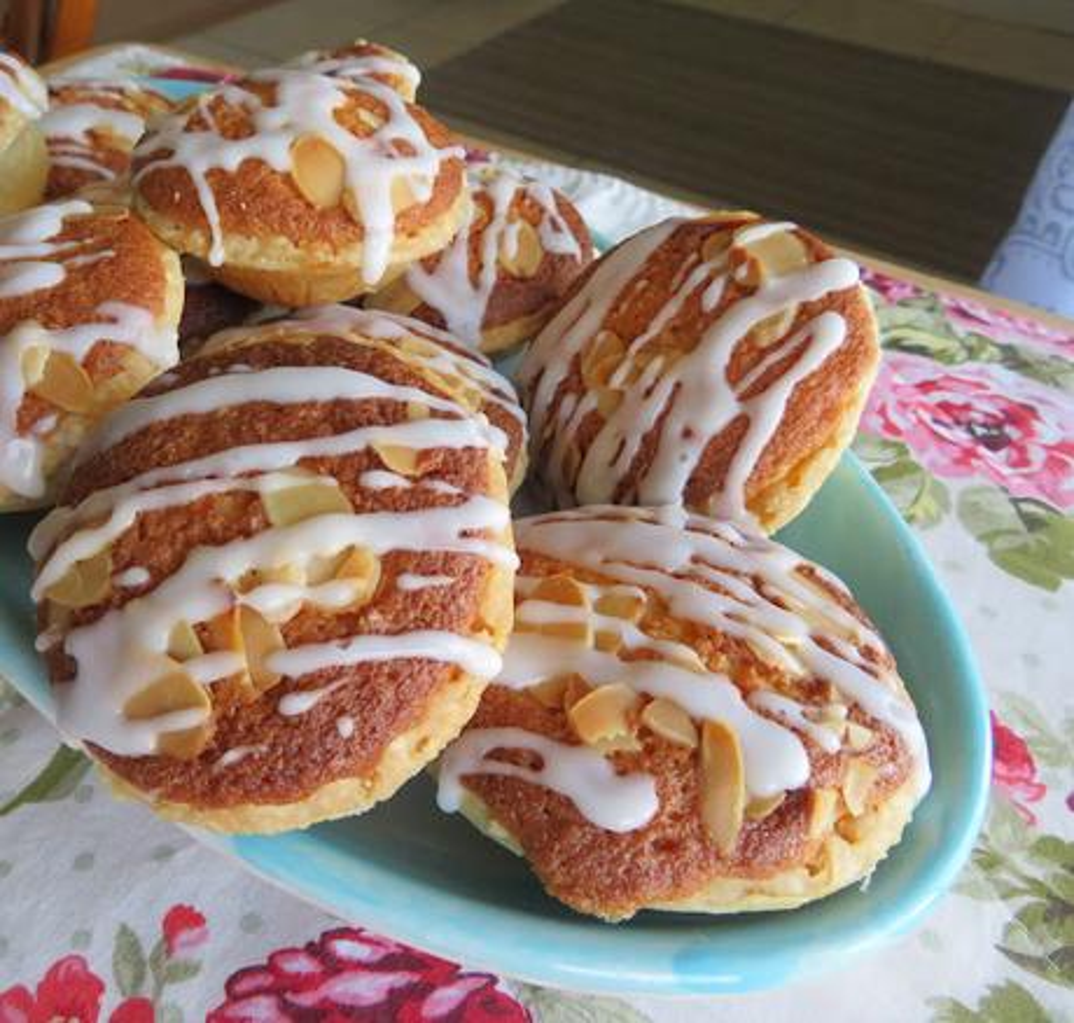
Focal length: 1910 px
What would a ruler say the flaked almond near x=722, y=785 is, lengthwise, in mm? 19 mm
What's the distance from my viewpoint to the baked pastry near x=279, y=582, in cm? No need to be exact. 27 cm
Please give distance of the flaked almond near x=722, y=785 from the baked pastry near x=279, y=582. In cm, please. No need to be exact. 7 cm
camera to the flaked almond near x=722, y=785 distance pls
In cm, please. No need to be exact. 27 cm
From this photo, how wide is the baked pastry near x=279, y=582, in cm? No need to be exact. 7 cm
